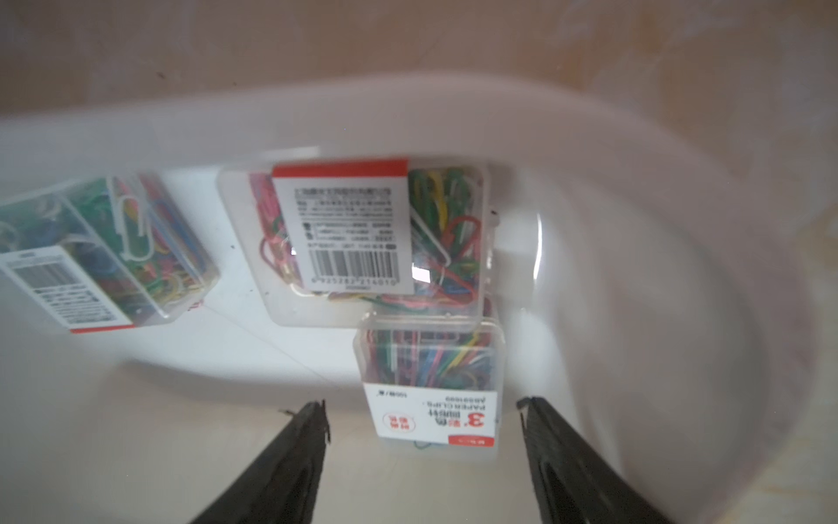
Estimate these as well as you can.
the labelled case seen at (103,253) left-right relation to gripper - left
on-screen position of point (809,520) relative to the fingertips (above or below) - below
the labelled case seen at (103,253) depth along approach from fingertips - 2.5 cm
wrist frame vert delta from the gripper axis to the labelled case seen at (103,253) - up 4.5 cm
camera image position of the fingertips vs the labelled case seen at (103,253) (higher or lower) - lower
